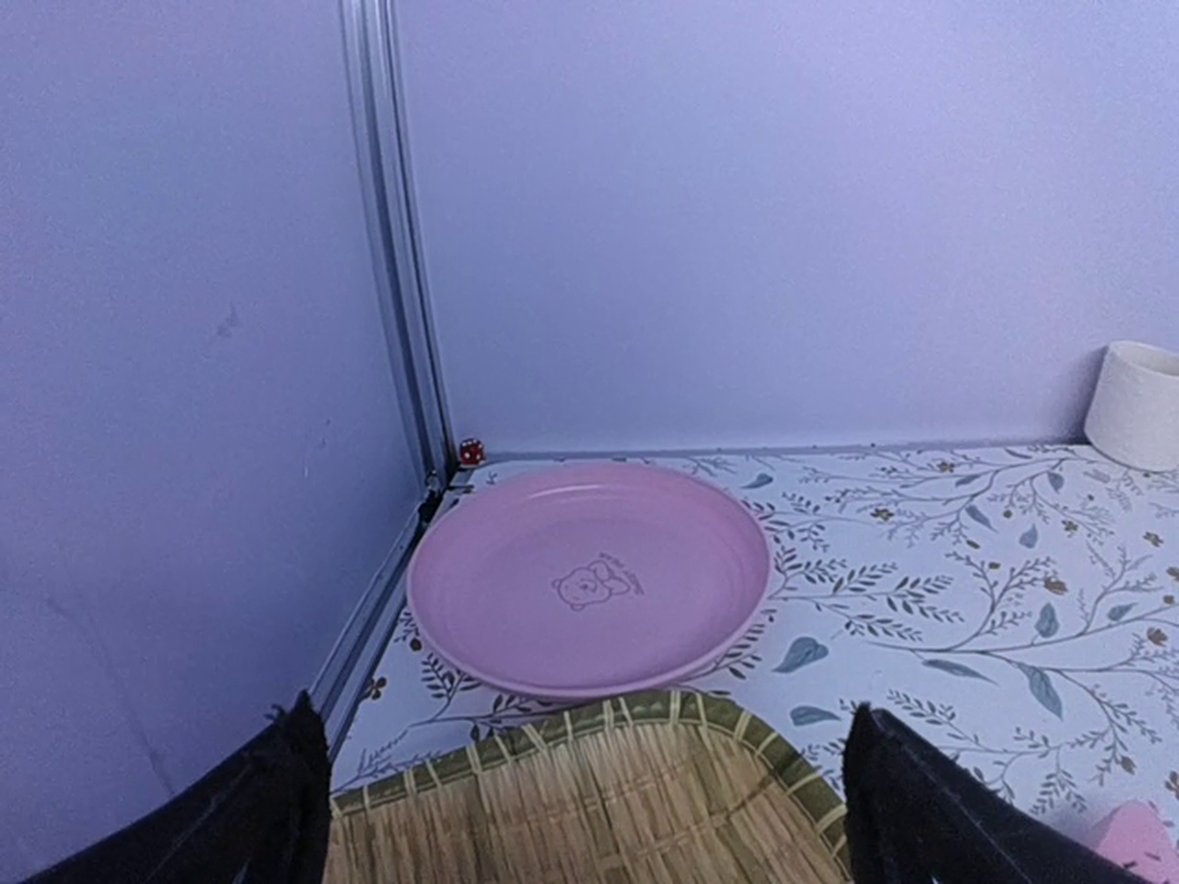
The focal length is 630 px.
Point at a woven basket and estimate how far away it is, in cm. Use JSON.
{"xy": [673, 787], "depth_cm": 21.3}
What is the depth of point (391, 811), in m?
0.198
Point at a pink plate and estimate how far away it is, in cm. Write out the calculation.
Pixel: (603, 579)
Edges: (409, 601), (769, 561)
Apparent size = sqrt((769 - 409)^2 + (601 - 561)^2) = 362 px
Real size ≈ 19.1 cm
Distance from the camera = focal length * real size / apparent size = 630 * 19.1 / 362 = 33.2 cm
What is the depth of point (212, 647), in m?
0.258
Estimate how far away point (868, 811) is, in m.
0.081
